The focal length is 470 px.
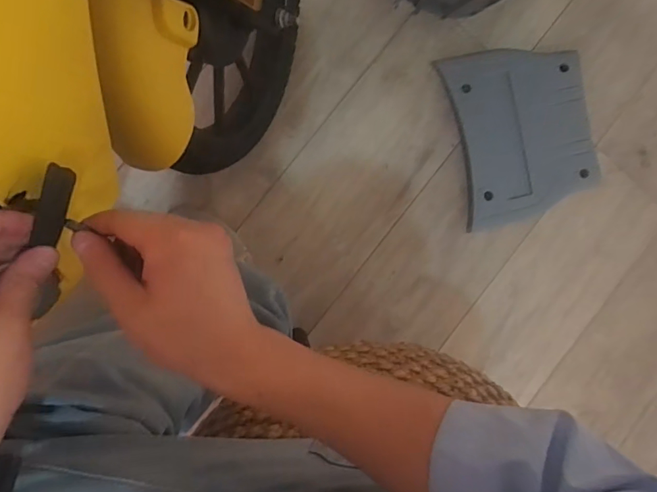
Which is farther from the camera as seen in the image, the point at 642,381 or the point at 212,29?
the point at 642,381

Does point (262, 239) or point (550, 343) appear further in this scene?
point (550, 343)

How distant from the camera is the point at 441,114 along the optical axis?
0.803m

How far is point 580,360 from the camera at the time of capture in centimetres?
87.6

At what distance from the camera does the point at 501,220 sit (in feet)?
2.683

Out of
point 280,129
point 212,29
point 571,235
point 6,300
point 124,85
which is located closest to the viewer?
point 6,300

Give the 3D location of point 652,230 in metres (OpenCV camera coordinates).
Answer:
(0.591, -0.028, 0.861)

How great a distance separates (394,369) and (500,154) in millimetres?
463

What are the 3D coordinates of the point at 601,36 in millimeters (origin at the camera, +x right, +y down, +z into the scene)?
(479, -368, 827)

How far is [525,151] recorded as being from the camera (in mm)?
790

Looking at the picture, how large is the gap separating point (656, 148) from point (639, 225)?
14.3cm

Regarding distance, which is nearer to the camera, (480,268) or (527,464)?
(527,464)

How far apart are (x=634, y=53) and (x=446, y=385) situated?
2.361 feet

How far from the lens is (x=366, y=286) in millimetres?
808

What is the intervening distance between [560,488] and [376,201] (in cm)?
57.8

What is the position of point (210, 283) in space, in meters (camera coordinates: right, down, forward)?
(-0.070, 0.022, 0.280)

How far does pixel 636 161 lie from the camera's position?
0.863 m

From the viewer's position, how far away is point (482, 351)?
0.840 m

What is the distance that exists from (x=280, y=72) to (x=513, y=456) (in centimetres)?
59.6

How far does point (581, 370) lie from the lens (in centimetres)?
87.5

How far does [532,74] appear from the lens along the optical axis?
784 millimetres

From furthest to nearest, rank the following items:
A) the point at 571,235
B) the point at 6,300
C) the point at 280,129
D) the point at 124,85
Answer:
1. the point at 571,235
2. the point at 280,129
3. the point at 124,85
4. the point at 6,300

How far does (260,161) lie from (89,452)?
53.4 centimetres
